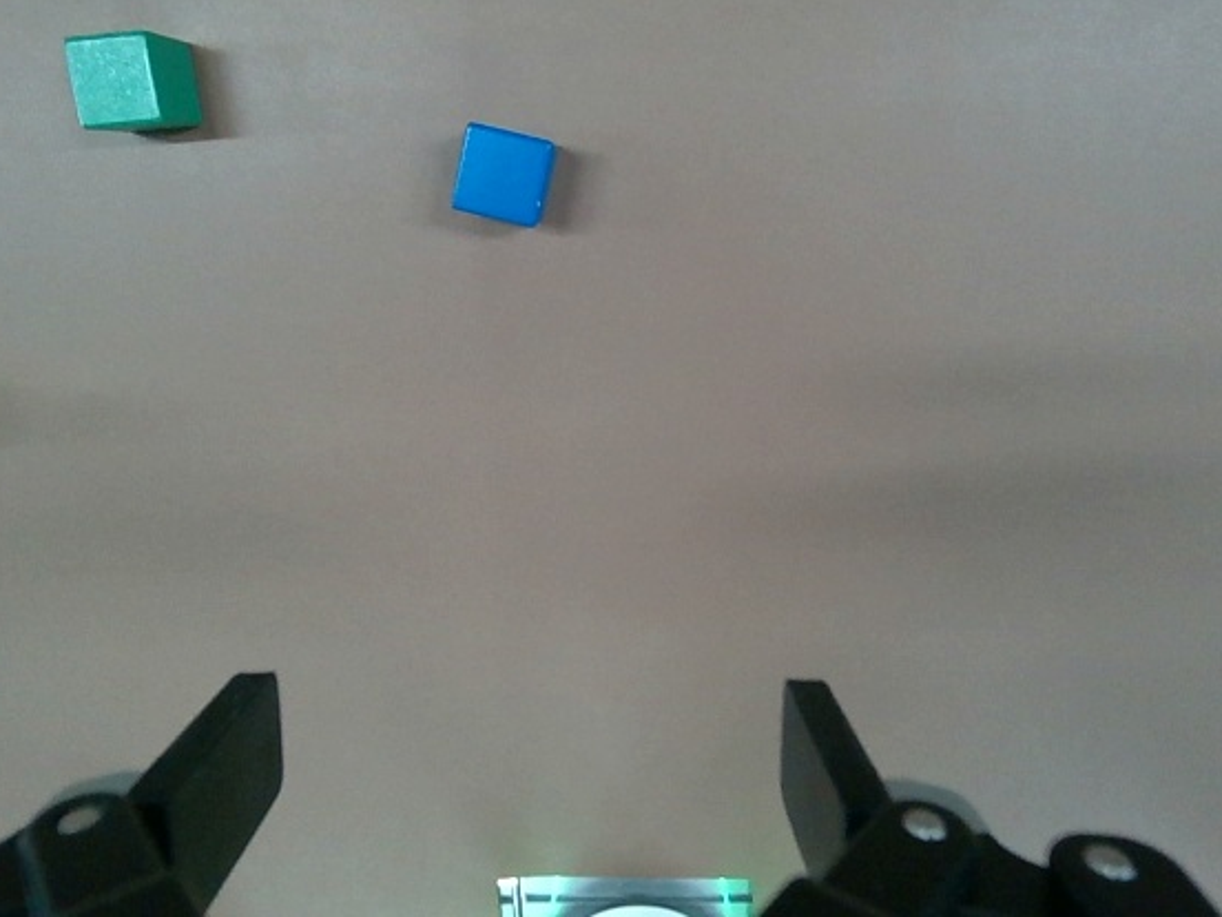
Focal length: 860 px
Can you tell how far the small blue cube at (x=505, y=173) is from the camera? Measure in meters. Roughly 0.486m.
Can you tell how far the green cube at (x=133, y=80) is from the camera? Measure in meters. Roughly 0.483m.
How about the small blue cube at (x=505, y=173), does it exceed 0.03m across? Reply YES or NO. YES
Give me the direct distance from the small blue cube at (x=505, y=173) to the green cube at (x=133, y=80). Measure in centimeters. approx 21.8cm
